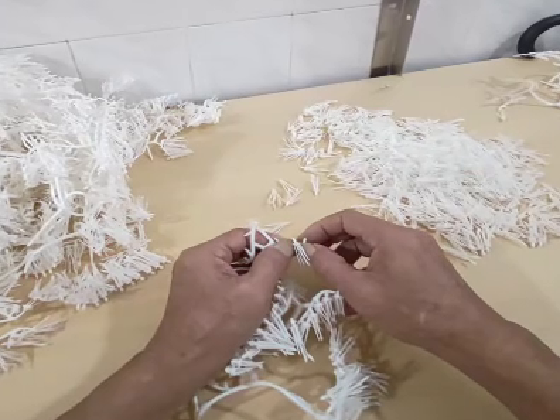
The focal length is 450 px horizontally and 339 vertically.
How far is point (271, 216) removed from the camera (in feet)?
1.550

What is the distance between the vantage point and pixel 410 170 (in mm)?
488

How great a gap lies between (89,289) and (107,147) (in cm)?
15.9

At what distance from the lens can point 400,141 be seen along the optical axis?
529mm

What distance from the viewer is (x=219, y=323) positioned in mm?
323

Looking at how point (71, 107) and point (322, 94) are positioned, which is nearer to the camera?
point (71, 107)

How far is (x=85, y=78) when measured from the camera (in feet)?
1.731

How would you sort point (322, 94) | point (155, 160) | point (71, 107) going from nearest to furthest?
point (71, 107) → point (155, 160) → point (322, 94)

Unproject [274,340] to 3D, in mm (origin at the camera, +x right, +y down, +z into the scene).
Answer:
(-7, 108, 352)

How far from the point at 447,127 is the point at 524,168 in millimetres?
98

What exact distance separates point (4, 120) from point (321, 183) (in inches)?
13.20

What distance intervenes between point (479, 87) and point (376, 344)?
49.3 centimetres

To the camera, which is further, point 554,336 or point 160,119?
point 160,119

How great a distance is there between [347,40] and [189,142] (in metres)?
0.305

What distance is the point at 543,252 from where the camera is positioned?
1.522ft

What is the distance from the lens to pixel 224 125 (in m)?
0.576

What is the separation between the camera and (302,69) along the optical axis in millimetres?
631

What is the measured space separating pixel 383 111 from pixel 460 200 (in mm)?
200

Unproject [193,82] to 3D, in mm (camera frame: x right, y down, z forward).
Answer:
(-118, -233, 587)

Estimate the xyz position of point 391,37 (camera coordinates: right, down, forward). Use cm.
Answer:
(16.8, -33.0, 61.9)

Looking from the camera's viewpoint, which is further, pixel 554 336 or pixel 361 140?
pixel 361 140

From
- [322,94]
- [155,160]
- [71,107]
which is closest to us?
[71,107]

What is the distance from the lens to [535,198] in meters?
0.501
